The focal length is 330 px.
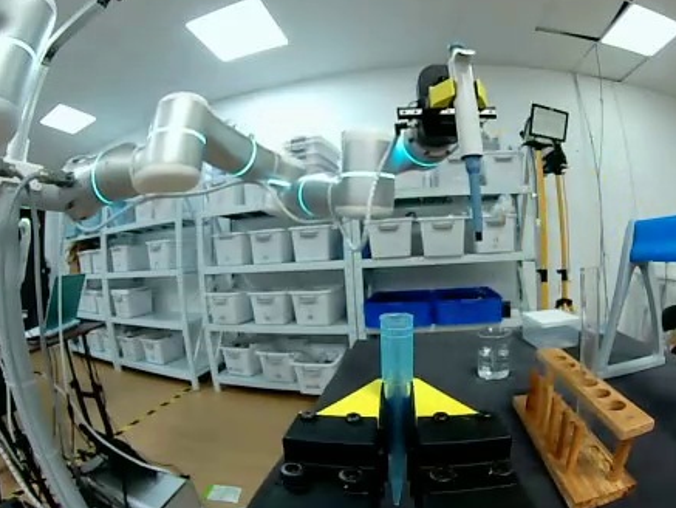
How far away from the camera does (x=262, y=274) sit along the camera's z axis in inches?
107.59

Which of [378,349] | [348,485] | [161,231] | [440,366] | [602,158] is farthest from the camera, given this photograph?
[161,231]

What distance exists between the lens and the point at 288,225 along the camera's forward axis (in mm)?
2650

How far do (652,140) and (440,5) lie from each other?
2413mm

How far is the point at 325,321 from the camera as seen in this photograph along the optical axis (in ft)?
6.92

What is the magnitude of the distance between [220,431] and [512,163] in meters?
2.46

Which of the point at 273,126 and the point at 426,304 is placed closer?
the point at 426,304

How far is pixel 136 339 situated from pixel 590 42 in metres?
4.74

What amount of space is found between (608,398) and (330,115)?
2812mm

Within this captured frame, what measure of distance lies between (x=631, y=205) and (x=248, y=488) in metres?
3.46

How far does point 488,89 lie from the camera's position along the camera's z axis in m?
2.32

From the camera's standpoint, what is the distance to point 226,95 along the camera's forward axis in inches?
114.44

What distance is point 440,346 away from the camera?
0.75 meters

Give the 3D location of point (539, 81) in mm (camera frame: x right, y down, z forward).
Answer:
(1701, -1582, 2202)

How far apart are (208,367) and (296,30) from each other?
2766 millimetres

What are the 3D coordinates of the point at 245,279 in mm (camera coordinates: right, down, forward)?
(-817, 214, 2776)

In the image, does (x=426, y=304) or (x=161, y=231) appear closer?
(x=426, y=304)

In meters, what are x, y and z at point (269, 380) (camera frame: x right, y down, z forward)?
(-0.518, 0.892, 2.204)

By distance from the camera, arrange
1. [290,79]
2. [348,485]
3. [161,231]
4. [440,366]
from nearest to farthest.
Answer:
[348,485], [440,366], [290,79], [161,231]

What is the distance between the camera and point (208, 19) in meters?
1.69

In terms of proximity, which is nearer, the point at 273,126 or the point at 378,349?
the point at 378,349

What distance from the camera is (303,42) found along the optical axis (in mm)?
2187

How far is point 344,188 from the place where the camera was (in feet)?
2.06
